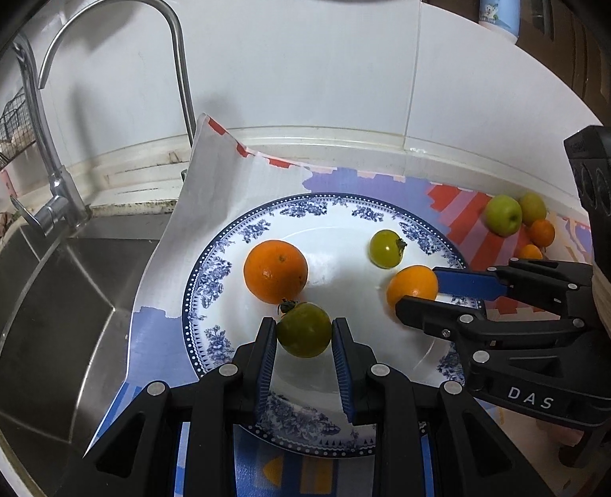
Nearer to camera: the orange fruit located at column 412, row 286, or the small green tomato located at column 385, row 249? Tell me briefly.
The closer one is the orange fruit.
For the green apple located at column 504, row 215 and the blue-patterned white plate located at column 211, row 271, how much farther from the camera is the first? Tell me briefly.
I'd say 1.3 in.
Does the point at column 291, row 76 appear deeper in the image than the dark green tomato located at column 303, row 336? (yes/no)
yes
